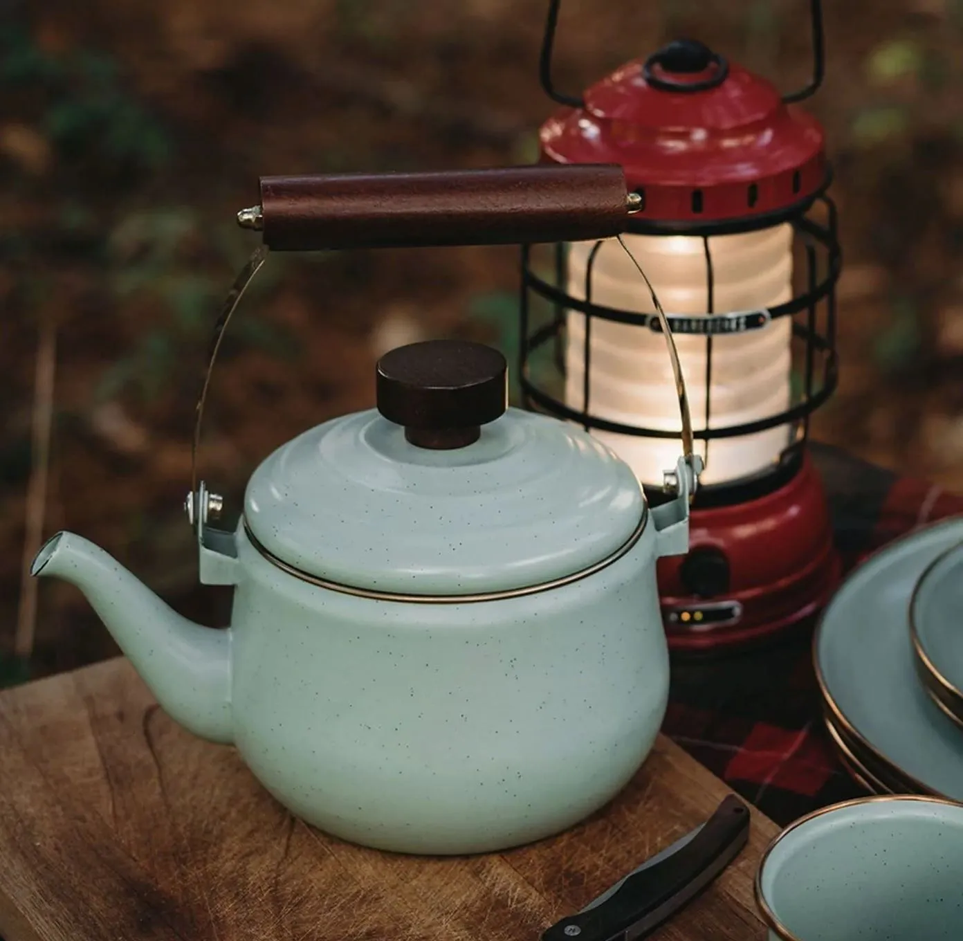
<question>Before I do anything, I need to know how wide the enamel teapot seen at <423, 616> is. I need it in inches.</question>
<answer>Around 8.9 inches across.</answer>
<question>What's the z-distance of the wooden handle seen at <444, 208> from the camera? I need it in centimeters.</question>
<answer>Roughly 82.7 centimeters from the viewpoint.</answer>
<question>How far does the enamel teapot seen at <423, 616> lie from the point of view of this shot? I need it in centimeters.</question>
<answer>80.2 centimeters, roughly.</answer>
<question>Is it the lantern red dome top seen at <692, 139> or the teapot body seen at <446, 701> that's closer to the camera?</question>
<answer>The teapot body sits closer.</answer>
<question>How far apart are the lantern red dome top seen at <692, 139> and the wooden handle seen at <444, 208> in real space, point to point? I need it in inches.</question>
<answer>That's roughly 6.6 inches.</answer>
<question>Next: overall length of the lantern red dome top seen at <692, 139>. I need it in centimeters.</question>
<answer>Probably 11.5 centimeters.</answer>
